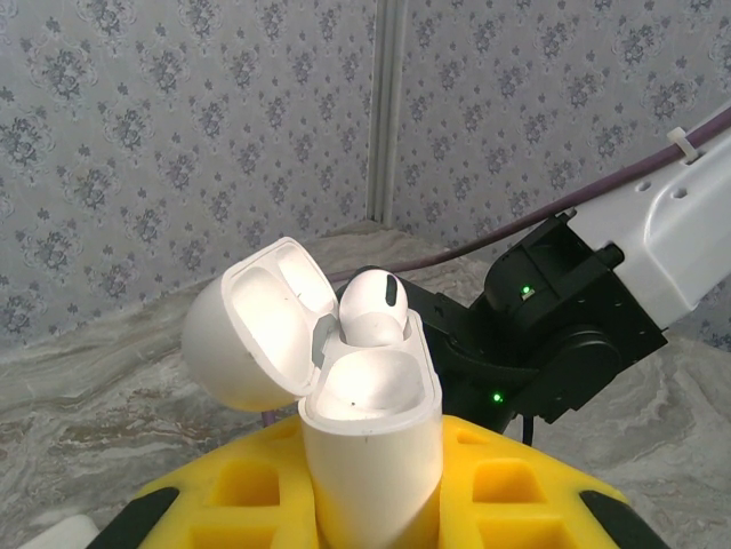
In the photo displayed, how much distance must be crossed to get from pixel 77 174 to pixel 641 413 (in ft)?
2.306

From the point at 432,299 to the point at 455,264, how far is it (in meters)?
0.535

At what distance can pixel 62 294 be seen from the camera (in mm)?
560

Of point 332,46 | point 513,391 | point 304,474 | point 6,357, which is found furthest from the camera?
point 332,46

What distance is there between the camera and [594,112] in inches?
26.33

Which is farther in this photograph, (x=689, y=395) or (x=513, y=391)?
(x=689, y=395)

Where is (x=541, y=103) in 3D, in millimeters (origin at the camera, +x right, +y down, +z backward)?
(274, -275, -714)

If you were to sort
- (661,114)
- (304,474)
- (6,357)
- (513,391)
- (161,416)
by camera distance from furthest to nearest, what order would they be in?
1. (661,114)
2. (6,357)
3. (161,416)
4. (513,391)
5. (304,474)

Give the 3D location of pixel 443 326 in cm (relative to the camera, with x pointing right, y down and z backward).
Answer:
(3.8, 2.7, -23.5)

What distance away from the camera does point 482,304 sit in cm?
27.0

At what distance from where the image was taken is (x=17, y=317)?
0.532 meters

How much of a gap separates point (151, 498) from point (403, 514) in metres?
0.034

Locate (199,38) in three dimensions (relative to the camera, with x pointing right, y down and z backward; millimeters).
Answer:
(-228, -313, -588)

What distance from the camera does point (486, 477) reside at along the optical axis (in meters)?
0.069

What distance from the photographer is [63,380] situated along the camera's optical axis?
483 mm

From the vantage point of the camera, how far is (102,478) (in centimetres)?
38.2

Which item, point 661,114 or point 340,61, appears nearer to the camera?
point 661,114

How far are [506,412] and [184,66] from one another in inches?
23.00

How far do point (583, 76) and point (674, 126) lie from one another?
5.79 inches

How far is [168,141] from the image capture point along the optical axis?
601mm

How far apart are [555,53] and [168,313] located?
26.86 inches

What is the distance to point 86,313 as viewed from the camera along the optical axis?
0.592 m

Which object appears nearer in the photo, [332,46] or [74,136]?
[74,136]
